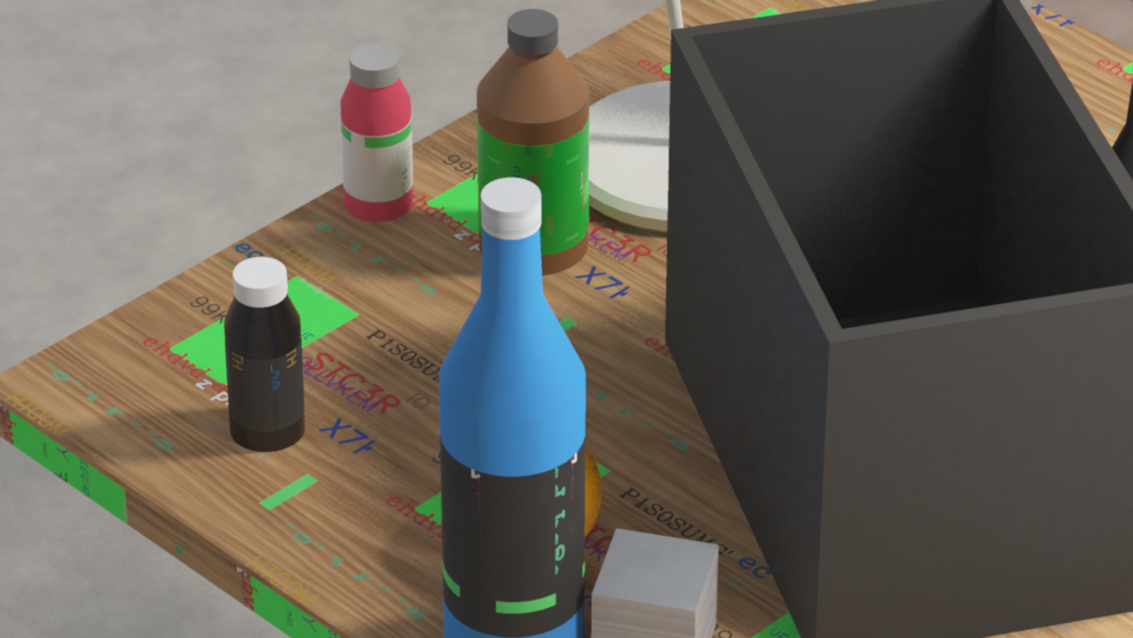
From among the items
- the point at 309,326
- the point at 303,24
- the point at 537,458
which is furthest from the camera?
the point at 303,24

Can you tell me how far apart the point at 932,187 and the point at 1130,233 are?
0.823 feet

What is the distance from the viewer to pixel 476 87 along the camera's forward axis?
13.672 ft

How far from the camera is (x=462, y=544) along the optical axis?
2326 millimetres

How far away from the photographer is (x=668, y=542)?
2388 millimetres

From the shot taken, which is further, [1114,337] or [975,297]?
[975,297]

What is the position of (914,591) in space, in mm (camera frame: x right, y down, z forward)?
(187, 146, 2378)

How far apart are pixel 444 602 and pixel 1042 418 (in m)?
0.334

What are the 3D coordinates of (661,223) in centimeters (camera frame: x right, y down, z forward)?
(5.8, -5.8, 270.1)

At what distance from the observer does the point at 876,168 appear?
257.6 cm

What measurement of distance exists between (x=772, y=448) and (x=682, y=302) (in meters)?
0.180

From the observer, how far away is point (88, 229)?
398.4 centimetres

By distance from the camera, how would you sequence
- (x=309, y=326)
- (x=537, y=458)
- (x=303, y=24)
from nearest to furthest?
(x=537, y=458) < (x=309, y=326) < (x=303, y=24)

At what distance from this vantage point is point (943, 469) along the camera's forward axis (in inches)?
91.78

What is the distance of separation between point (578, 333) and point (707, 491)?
6.52 inches

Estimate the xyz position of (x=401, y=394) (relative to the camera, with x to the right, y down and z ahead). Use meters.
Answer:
(-0.096, 0.044, 2.582)

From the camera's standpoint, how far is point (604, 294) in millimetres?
2661

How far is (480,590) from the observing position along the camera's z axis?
2336mm

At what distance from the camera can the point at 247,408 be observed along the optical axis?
2523 mm

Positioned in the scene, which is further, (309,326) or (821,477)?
(309,326)

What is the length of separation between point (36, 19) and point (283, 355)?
1816 mm

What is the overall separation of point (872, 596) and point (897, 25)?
13.70 inches

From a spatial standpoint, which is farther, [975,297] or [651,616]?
[975,297]
